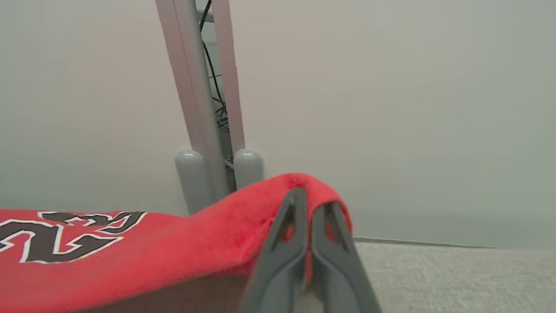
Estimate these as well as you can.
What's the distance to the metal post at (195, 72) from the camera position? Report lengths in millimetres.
400 mm

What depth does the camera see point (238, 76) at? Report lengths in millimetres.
399 mm

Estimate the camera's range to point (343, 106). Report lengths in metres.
0.399 m

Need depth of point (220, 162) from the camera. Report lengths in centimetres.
46.8 cm

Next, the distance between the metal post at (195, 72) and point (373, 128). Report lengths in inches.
8.4 in

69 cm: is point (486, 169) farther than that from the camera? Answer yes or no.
no

